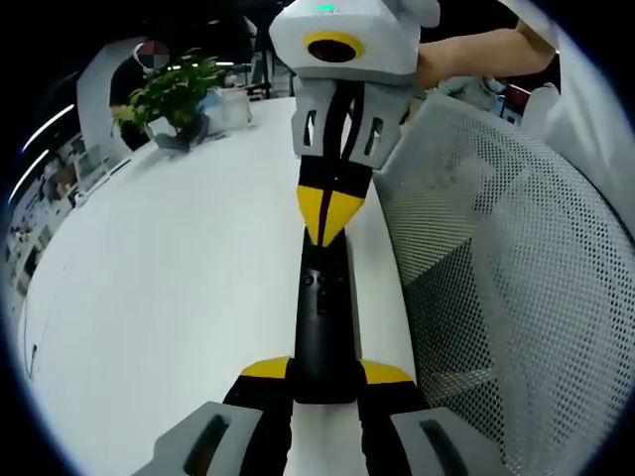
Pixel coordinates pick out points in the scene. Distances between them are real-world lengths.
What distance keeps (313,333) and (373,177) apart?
0.243 m

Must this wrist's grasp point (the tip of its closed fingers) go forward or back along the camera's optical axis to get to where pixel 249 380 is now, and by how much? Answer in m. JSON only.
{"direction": "back", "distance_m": 0.045}

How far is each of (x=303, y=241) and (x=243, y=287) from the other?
0.222 feet

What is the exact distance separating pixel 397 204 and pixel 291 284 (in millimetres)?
156

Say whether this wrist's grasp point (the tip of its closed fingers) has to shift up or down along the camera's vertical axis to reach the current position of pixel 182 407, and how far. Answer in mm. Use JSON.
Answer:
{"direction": "down", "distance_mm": 59}

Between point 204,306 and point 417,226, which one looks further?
point 417,226

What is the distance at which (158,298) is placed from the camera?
0.150 m

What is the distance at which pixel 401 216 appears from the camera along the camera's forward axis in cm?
22.9

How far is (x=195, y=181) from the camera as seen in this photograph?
0.968 feet

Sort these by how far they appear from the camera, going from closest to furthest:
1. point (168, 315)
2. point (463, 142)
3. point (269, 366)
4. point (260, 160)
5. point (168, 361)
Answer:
point (269, 366)
point (168, 361)
point (168, 315)
point (463, 142)
point (260, 160)

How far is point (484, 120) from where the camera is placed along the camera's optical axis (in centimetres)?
14.1

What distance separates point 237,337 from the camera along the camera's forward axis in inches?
5.39

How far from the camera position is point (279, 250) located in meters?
0.195

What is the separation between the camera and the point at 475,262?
0.143 m

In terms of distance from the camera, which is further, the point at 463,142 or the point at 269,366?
the point at 463,142

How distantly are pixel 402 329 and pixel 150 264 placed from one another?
0.265 meters

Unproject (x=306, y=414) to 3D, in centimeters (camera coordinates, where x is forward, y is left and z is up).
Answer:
(10.4, 1.5, -10.0)

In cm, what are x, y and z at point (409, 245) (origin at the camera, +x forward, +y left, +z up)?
(20.9, -8.4, 1.0)

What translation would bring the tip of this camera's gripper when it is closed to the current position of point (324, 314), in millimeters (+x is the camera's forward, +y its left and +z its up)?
(14, 0, 10)

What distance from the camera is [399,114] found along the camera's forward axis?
4.23 inches

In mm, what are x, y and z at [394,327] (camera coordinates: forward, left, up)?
(144, -48, -53)

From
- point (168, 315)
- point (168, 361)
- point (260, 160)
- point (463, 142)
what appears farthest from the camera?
point (260, 160)

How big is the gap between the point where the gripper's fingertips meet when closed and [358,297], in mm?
49

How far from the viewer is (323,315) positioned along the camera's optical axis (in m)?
0.138

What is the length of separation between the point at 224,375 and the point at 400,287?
6.04 inches

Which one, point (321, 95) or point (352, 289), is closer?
point (321, 95)

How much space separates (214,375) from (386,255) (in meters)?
0.176
